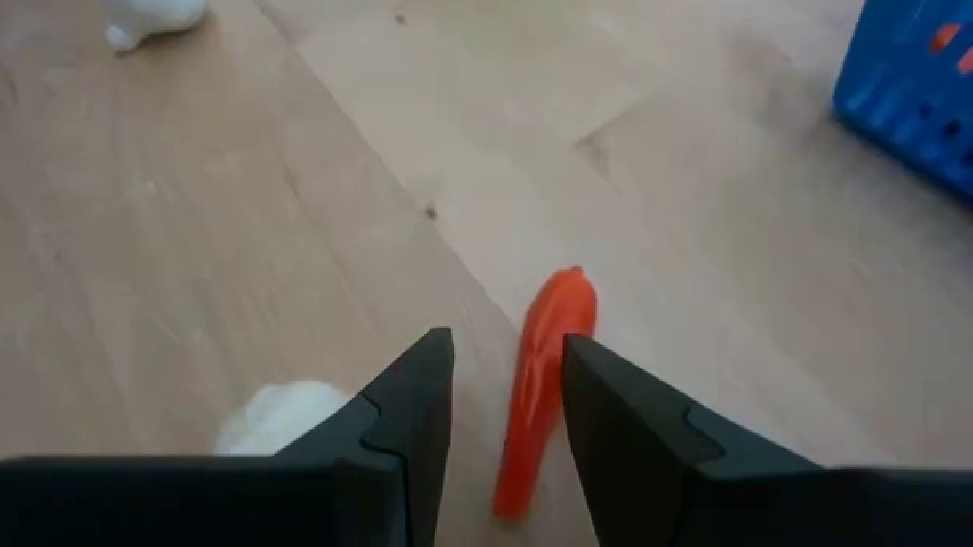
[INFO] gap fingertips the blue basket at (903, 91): 114 millimeters
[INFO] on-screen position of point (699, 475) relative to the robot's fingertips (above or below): below
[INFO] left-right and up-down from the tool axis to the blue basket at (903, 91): right by 96 millimeters; up by 50 millimeters
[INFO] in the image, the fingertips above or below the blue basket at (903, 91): below
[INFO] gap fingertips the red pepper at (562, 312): 19 millimeters
